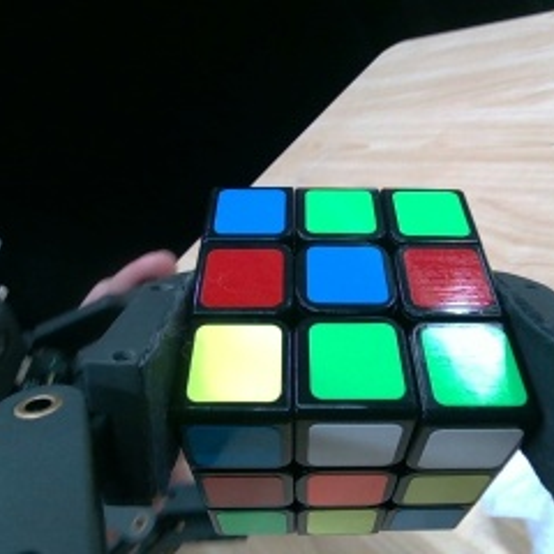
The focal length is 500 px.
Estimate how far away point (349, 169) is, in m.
0.457
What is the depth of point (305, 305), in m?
0.093
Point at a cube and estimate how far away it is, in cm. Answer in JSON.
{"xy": [335, 347], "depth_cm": 8.8}
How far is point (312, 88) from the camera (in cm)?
125.5
